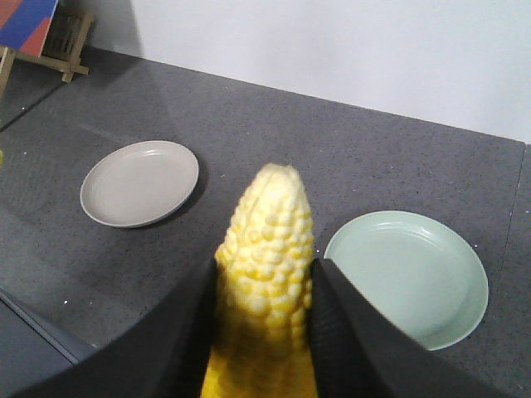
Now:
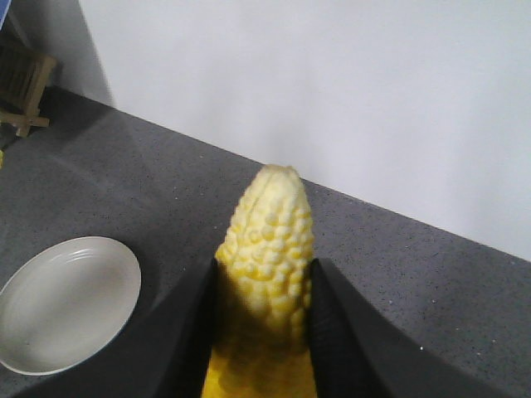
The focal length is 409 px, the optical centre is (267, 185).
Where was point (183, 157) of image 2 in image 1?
[211, 89]
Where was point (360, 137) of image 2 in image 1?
[361, 51]
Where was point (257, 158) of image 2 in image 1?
[274, 86]
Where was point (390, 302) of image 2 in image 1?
[389, 172]
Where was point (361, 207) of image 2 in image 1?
[362, 115]
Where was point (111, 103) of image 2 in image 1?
[141, 52]
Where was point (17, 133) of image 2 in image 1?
[63, 79]
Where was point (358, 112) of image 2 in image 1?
[359, 29]
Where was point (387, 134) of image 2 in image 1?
[382, 45]
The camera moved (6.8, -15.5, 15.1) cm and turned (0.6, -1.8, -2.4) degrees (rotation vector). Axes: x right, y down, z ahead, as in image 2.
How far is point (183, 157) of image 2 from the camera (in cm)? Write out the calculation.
Same point in image 1: (211, 89)
Lens distortion: small
Corrected for the turn = (211, 89) rotated by (-0.6, 1.8, 2.4) degrees = (228, 92)
Shift in y = 92 - 157 = -65 px
Pixels from centre = 92 - 185 = -93 px
Depth = (focal length * move down - pixels from centre * move ahead) / shift = (409 * (-15.5) - (-93) * 15.1) / (-65) = (-6339.5 - (-1404.3)) / (-65) = -4935.2 / (-65) = 75.9 cm
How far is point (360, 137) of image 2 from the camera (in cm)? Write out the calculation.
Same point in image 1: (361, 51)
Lens distortion: small
Corrected for the turn = (361, 51) rotated by (-0.6, 1.8, 2.4) degrees = (380, 59)
Shift in y = 59 - 137 = -78 px
Pixels from centre = 59 - 185 = -126 px
Depth = (focal length * move down - pixels from centre * move ahead) / shift = (409 * (-15.5) - (-126) * 15.1) / (-78) = (-6339.5 - (-1902.6)) / (-78) = -4436.9 / (-78) = 56.9 cm
